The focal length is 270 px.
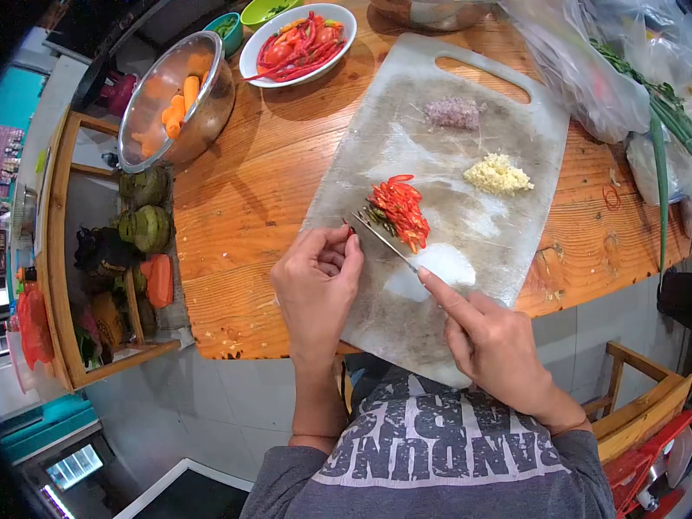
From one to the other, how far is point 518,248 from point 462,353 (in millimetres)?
127

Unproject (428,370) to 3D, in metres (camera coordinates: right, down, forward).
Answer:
(0.088, 0.121, 0.260)

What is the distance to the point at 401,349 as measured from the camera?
0.873 ft

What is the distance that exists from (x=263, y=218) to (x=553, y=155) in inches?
14.03

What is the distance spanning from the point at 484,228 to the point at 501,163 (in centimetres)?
7.1

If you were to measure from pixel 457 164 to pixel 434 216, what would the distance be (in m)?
0.06

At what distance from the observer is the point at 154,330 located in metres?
1.24

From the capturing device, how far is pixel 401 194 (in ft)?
0.83

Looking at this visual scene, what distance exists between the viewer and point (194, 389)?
1.20 metres

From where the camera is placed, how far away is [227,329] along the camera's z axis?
327 mm

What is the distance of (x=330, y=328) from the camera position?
0.22 meters

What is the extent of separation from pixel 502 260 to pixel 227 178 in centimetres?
34.7

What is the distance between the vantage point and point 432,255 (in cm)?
25.9

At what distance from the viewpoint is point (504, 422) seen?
192mm

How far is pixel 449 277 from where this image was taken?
253 millimetres

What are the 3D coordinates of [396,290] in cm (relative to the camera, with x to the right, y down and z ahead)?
(5.1, 3.2, 26.8)

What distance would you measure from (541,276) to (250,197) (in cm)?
36.0

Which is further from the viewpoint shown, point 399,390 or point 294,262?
point 399,390

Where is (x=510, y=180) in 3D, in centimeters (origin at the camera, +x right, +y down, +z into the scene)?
(16.4, -8.1, 22.2)
